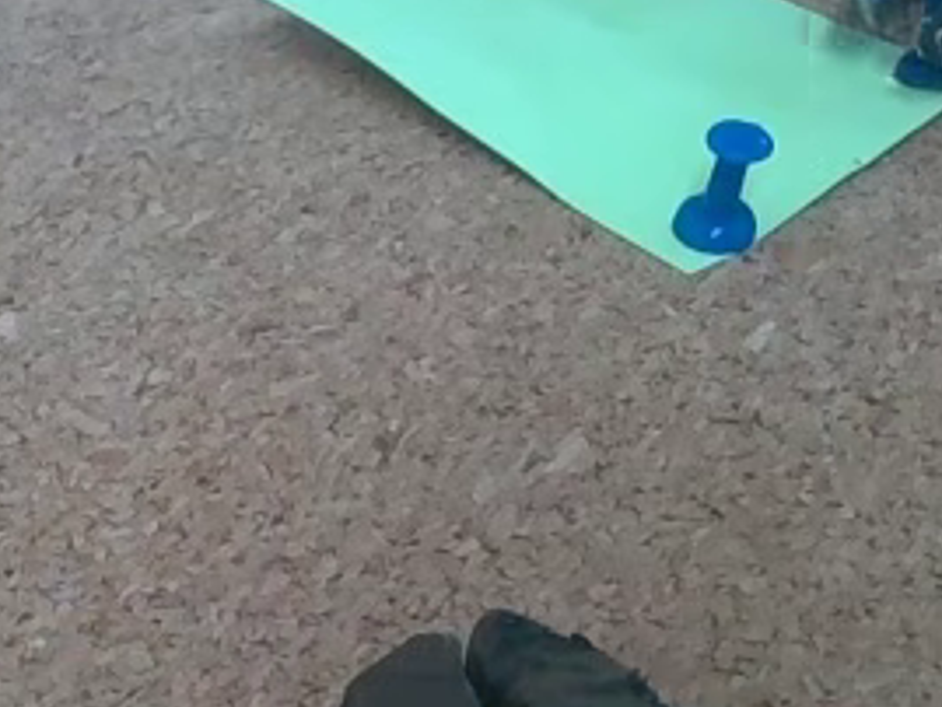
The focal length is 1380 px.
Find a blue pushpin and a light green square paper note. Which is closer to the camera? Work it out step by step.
Blue pushpin: pixel (716, 225), depth ≈ 14.3 cm
Light green square paper note: pixel (583, 57), depth ≈ 17.1 cm
Comparison: 14.3 < 17.1
Answer: blue pushpin
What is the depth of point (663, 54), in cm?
17.0
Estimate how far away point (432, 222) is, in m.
0.151
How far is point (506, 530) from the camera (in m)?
0.120
